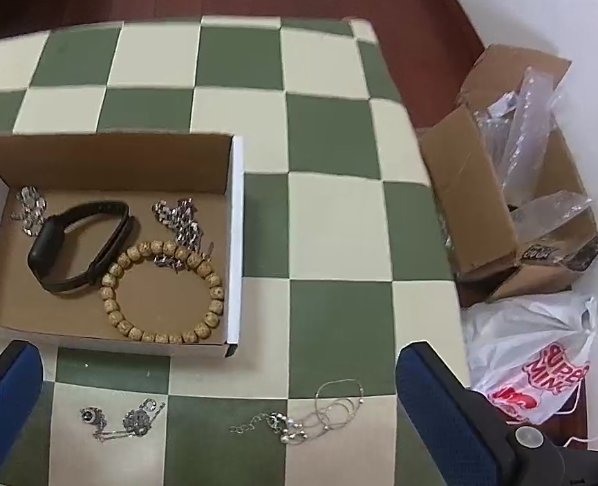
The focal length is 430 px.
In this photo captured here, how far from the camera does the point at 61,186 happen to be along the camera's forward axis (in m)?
0.258

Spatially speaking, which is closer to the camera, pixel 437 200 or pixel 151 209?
pixel 151 209

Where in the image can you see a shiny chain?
[180,219]

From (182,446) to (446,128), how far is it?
0.683m

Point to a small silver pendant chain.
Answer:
(141, 420)

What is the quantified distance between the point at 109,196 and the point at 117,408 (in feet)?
0.463

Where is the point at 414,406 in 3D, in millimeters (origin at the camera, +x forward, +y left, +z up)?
(101, -31, -41)

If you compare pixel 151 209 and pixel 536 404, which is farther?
pixel 536 404

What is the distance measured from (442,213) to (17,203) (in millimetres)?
660

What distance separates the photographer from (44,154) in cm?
22.5

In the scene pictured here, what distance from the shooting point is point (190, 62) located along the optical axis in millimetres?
326

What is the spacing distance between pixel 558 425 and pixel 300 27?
85.7cm

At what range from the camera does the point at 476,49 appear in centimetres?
98.9

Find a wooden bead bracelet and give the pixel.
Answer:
(162, 293)

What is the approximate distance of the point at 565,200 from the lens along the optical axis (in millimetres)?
646

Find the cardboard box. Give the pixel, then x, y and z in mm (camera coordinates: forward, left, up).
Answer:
(112,160), at (239, 113, 51)

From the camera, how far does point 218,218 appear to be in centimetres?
27.9

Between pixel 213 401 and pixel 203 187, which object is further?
pixel 203 187

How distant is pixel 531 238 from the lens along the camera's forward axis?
0.703 meters

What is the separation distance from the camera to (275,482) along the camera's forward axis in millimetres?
231

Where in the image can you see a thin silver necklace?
(292, 434)

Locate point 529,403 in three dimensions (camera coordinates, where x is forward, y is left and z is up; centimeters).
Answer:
(60.6, -39.8, -26.5)
